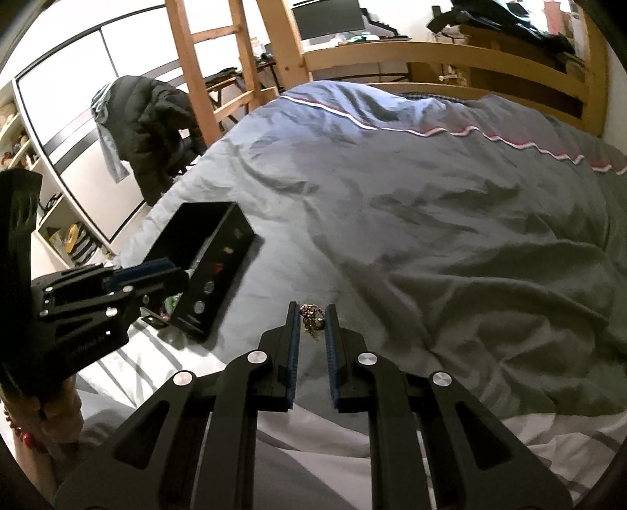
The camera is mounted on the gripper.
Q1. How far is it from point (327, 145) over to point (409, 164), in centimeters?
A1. My estimate is 16.4 cm.

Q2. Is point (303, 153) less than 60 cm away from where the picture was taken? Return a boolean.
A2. True

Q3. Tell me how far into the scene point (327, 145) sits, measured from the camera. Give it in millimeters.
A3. Roughly 424 mm from the viewpoint.

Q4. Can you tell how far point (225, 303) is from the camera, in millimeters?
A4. Its depth is about 278 mm.

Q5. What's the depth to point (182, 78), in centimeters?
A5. Point (182, 78) sits about 170.3 cm away.

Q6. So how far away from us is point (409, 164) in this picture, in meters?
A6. That's 0.335 m.

